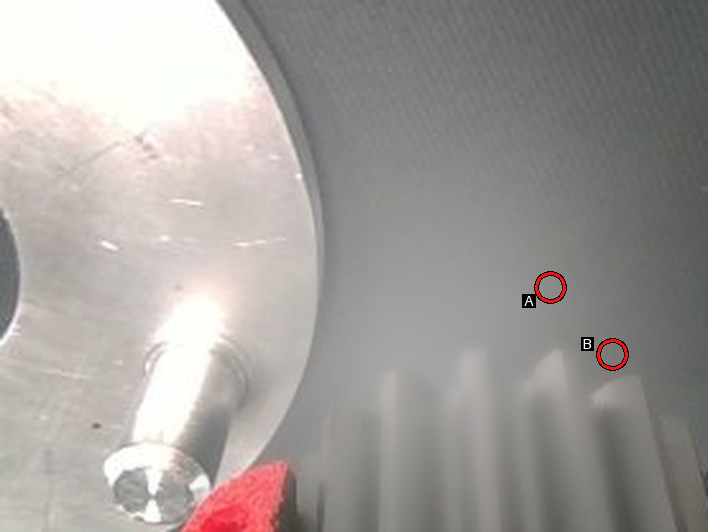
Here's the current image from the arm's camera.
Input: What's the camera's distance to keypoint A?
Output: 14.0 cm.
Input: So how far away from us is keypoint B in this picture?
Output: 14.5 cm or so.
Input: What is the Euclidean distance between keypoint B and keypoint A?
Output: Looks like 1.5 cm.
